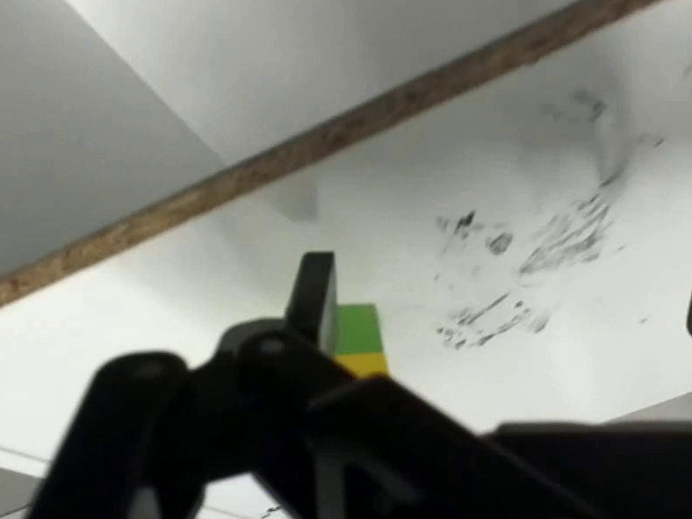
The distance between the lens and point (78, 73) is 427 millimeters.
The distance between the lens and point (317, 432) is 100 millimeters.
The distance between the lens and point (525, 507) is 70 millimeters.
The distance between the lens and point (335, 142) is 193 millimeters.
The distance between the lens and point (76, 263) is 220 millimeters.
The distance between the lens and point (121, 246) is 215 millimeters.
